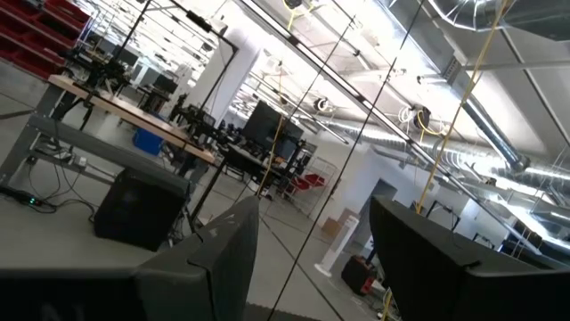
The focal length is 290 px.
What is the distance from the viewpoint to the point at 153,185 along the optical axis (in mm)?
2049

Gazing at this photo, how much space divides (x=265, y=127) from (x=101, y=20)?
3.199 metres

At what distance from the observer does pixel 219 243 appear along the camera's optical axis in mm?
68

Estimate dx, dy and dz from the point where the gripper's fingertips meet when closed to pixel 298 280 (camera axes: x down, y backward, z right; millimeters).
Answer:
(1278, -3085, 117)

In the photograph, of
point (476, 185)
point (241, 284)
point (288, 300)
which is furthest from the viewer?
point (476, 185)

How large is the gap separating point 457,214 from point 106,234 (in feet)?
16.126

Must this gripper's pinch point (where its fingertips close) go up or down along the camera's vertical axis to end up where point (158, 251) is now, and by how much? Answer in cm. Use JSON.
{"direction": "down", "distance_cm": 66.9}

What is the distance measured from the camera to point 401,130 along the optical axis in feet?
14.708

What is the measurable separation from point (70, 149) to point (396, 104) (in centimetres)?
421.0

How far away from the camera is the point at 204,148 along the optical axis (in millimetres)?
2578

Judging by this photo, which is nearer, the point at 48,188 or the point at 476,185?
the point at 48,188

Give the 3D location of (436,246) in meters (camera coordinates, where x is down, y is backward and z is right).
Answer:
(0.020, -0.067, 0.035)

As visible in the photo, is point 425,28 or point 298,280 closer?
point 425,28

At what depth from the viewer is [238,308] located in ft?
0.259

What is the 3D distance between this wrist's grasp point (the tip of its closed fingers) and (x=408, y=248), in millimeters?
39

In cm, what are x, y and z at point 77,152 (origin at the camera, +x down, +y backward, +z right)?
(-8.2, -223.9, -164.9)

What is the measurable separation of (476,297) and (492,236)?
19.031ft

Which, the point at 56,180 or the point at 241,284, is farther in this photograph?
the point at 56,180

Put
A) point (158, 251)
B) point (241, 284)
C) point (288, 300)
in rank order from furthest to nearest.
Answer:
point (288, 300), point (158, 251), point (241, 284)

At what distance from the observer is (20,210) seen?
175.5cm

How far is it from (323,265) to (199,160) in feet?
7.737

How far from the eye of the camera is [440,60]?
2.858m

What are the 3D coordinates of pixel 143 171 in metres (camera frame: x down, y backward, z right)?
(0.060, -2.082, -1.040)

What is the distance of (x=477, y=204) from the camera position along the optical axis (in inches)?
185.28

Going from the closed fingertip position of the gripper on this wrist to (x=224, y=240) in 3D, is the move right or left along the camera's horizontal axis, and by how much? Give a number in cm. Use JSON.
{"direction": "left", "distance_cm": 2.5}

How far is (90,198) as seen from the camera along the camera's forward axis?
91.17 inches

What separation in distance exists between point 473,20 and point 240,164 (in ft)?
6.995
